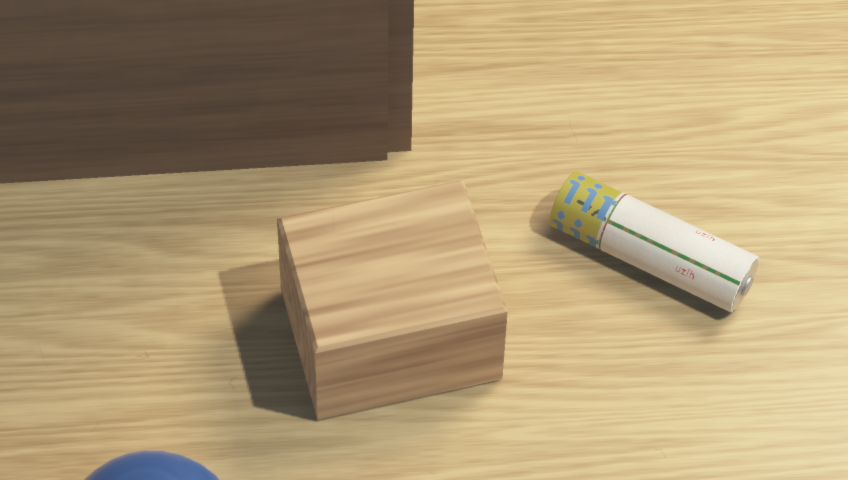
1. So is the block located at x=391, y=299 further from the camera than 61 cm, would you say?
yes
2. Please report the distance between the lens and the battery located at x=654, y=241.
85.9 cm
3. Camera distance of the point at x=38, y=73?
84.3 cm
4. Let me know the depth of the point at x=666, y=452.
83.5 cm
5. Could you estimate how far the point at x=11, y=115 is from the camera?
86.1 cm
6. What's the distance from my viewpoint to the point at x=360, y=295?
81.5 cm
